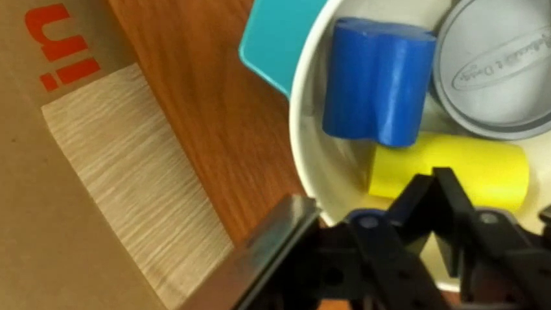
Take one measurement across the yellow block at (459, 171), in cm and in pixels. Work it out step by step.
True span ≈ 6.3 cm
Opposite edges: (371, 161), (529, 179)
Span in pixels = √((529 − 371)² + (179 − 161)²) = 159 px
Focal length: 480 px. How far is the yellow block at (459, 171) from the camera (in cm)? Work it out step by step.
Distance = focal length × true span ÷ span in pixels = 480 × 6.3 ÷ 159 = 19.0 cm
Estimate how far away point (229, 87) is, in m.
0.211
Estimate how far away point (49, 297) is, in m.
0.176
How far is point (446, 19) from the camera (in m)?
0.186
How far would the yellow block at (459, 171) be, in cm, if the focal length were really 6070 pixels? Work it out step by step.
Distance = focal length × true span ÷ span in pixels = 6070 × 6.3 ÷ 159 = 240.5 cm
